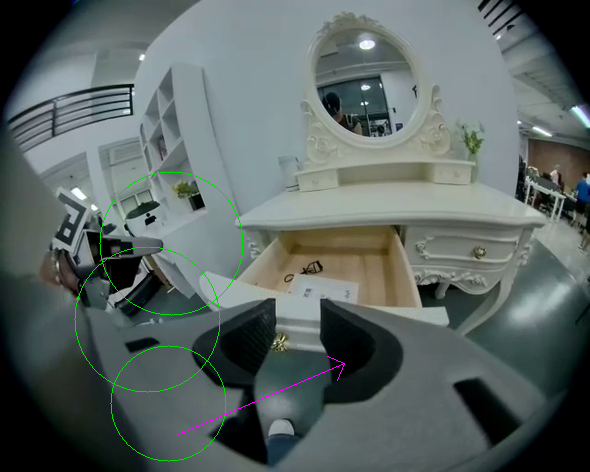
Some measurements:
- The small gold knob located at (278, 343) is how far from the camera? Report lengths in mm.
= 172
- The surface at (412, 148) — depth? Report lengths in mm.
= 421
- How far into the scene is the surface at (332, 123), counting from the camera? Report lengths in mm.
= 502
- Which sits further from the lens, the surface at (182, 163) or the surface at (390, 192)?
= surface at (182, 163)
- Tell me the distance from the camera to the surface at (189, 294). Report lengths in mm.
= 1121
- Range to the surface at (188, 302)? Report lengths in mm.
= 1096
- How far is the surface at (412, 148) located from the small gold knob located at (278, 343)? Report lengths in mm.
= 763
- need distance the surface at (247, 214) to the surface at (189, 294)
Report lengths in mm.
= 1307
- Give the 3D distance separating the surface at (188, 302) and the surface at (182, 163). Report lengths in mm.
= 1374
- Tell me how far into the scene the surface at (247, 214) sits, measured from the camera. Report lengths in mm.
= 480
